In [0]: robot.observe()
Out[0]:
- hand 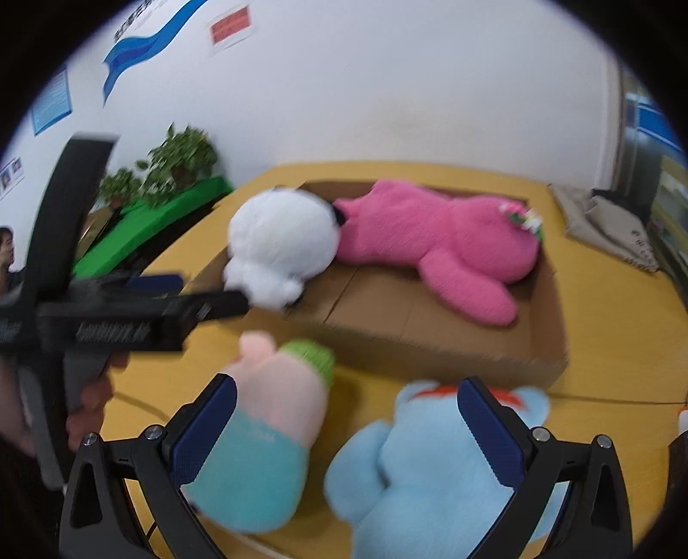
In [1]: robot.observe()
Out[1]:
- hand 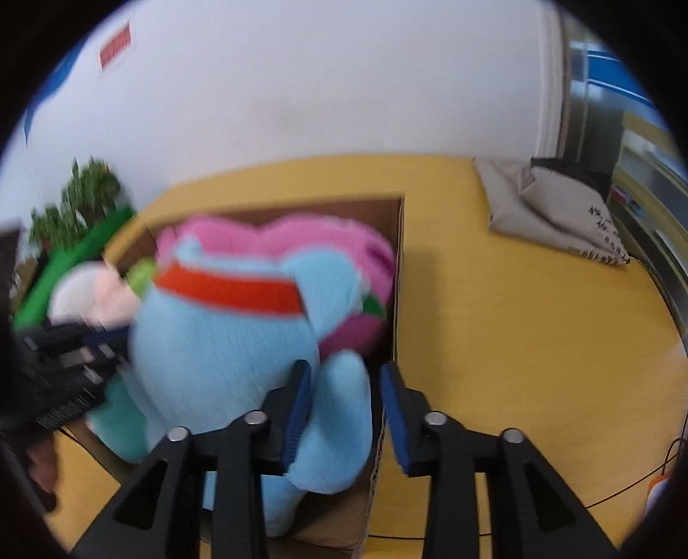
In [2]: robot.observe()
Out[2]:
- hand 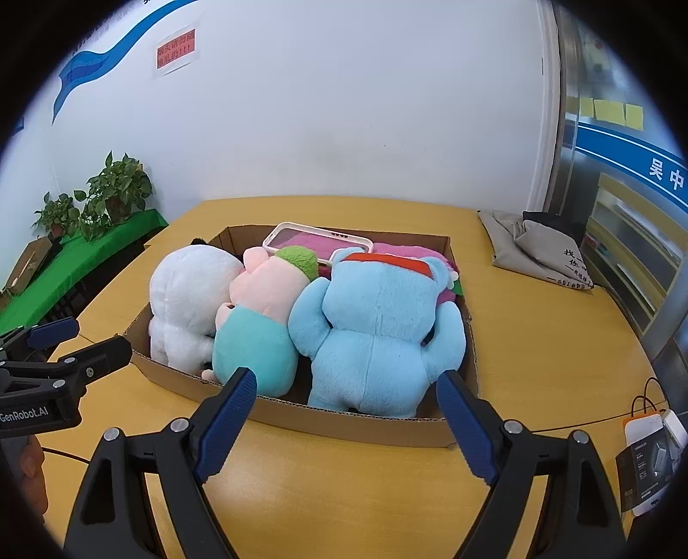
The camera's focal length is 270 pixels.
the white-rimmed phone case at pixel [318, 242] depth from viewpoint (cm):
37.2
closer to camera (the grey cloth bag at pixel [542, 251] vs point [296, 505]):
point [296, 505]
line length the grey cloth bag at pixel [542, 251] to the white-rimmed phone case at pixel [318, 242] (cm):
54.3
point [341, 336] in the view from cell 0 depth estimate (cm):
24.4
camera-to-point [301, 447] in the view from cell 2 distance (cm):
25.6
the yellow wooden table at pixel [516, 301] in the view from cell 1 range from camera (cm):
27.1
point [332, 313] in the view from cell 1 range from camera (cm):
13.9
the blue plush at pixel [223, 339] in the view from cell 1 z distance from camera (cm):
10.9
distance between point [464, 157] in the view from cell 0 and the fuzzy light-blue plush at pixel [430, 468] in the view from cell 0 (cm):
91.8
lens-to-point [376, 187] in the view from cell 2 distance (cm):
86.4
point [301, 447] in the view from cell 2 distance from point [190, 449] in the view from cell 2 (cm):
22.7
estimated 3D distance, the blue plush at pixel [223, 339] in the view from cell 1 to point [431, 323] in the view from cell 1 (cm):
21.8
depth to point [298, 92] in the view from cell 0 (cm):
76.5
